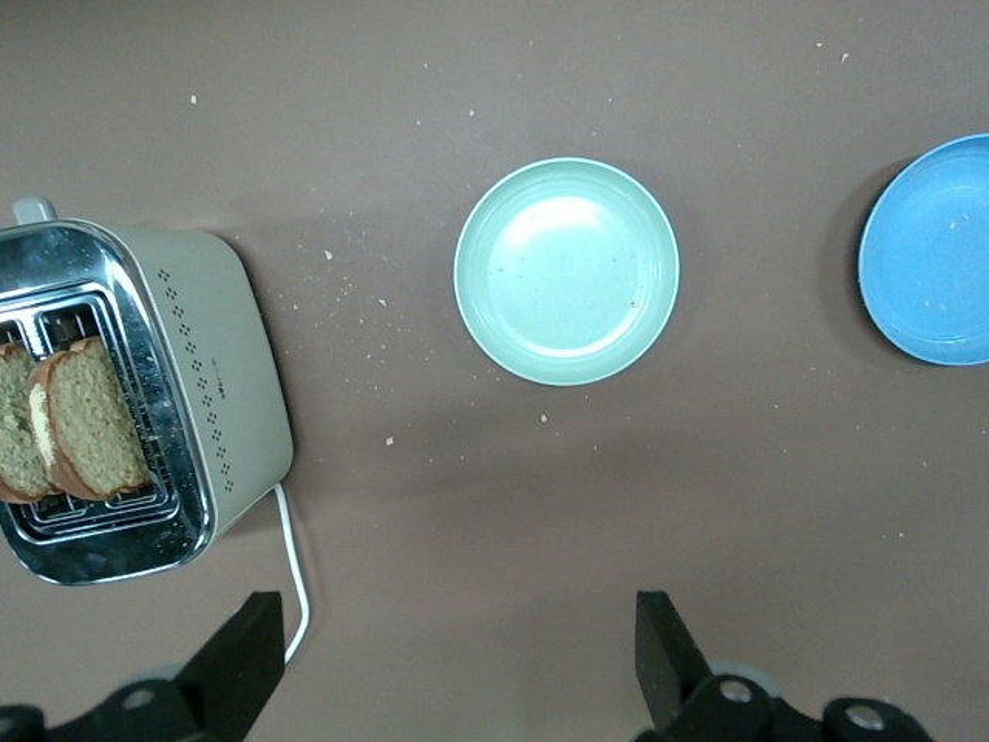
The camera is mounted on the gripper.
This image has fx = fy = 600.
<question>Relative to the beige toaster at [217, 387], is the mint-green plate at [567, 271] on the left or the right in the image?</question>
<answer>right</answer>
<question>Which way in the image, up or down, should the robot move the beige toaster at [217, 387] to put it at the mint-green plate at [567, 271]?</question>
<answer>up</answer>
